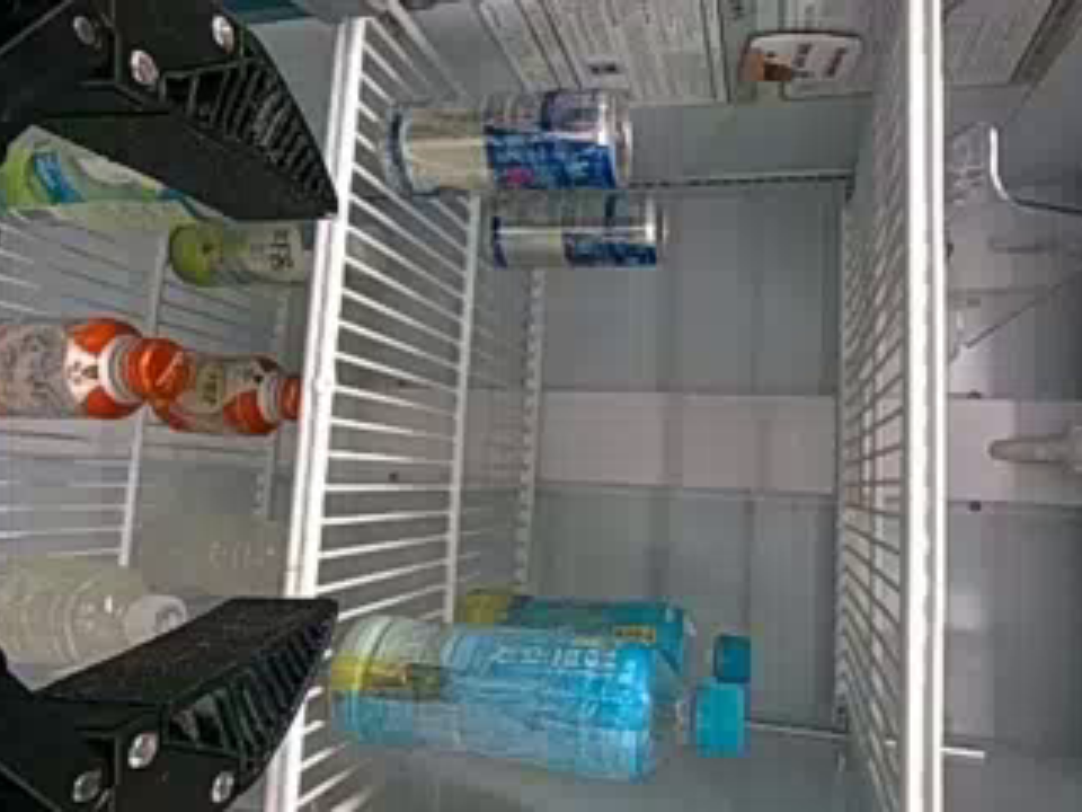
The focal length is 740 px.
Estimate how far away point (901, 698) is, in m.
0.29
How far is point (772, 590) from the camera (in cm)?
63.9
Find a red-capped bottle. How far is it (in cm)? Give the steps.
Position in the image: (69, 367)
Endpoints: (87, 319), (87, 417)
Span in pixels = 417 - 319 = 98 px
Real span ~ 6.0 cm
Depth = focal length * real span / span in pixels = 740 * 6.0 / 98 = 45.3 cm
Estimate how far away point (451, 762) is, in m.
0.50
